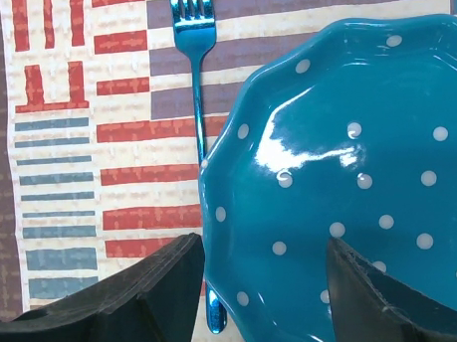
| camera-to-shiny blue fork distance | 0.21 m. |
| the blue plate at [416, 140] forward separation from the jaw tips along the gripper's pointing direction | 0.07 m. |
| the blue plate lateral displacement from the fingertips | 0.08 m to the right. |
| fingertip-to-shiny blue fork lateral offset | 0.04 m to the left. |
